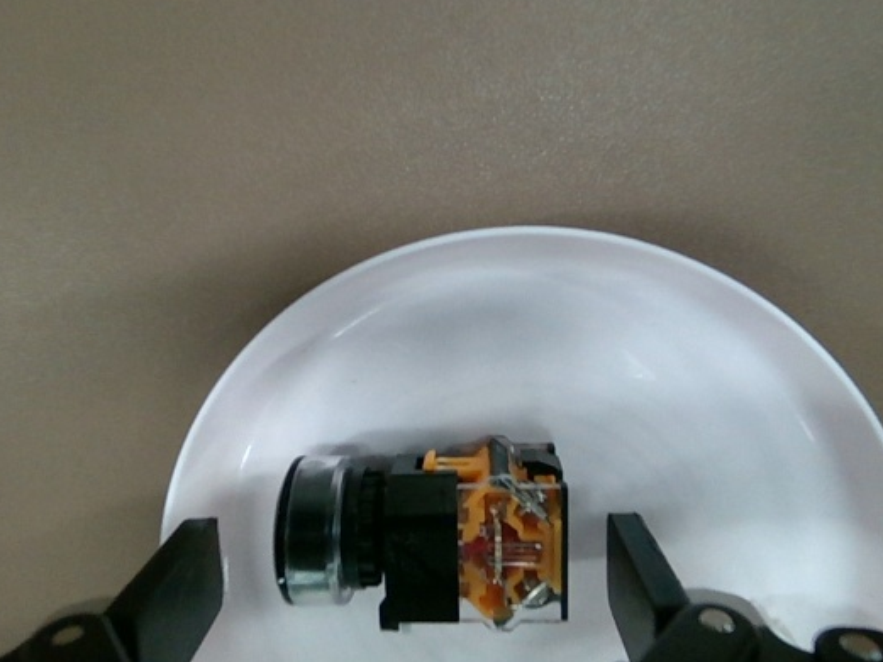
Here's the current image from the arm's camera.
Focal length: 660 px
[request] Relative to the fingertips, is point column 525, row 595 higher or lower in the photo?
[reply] lower
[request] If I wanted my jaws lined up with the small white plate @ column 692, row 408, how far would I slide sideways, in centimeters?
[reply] 7.0 right
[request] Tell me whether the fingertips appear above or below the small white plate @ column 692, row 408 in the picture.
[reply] below
